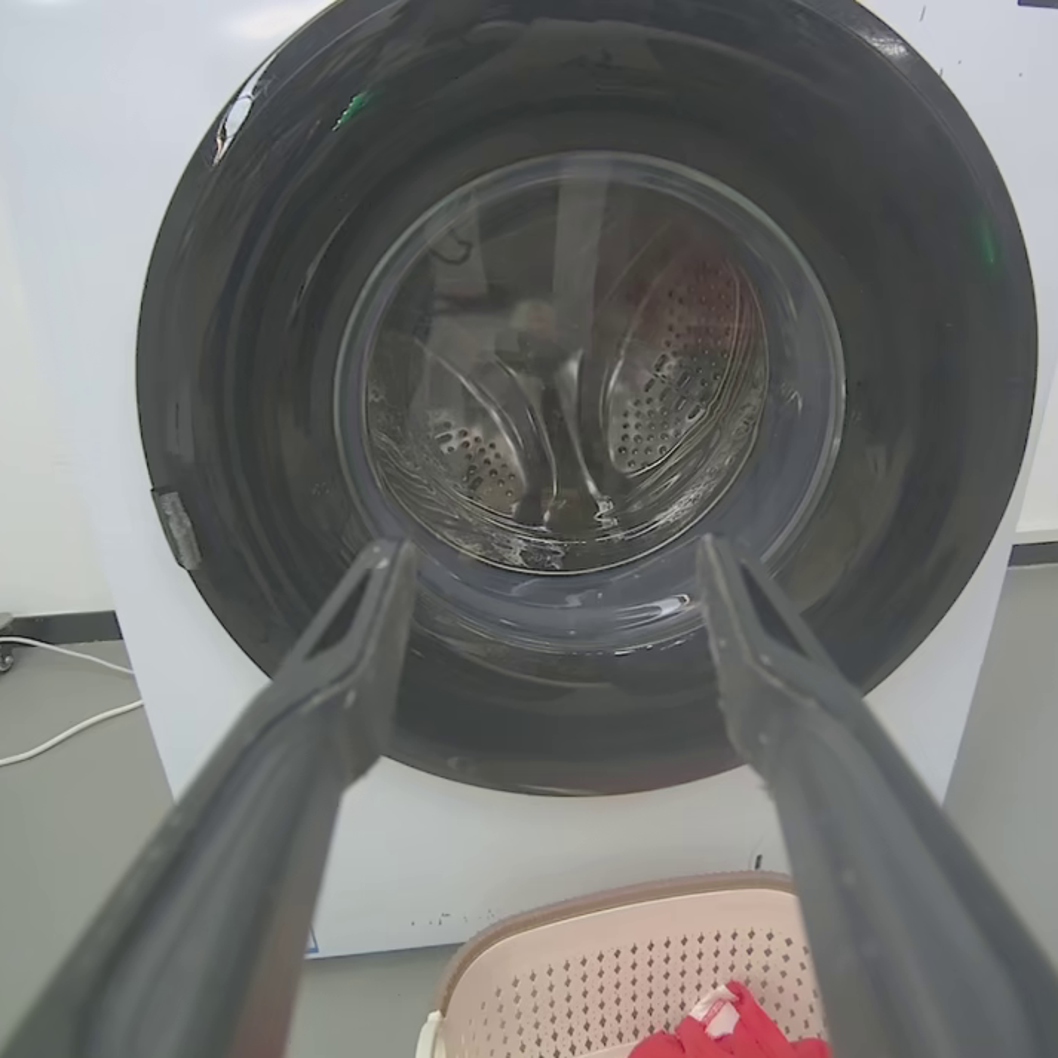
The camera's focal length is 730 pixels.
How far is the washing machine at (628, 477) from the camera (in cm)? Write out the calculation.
Physical span ≈ 55.1 cm
Opposite edges: (82, 477), (1018, 477)
Span in pixels = 1018 − 82 = 936 px
Depth = focal length × physical span ÷ span in pixels = 730 × 55.1 ÷ 936 = 43.0 cm
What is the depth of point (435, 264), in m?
0.421
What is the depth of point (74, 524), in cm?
103.5
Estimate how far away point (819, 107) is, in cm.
34.6
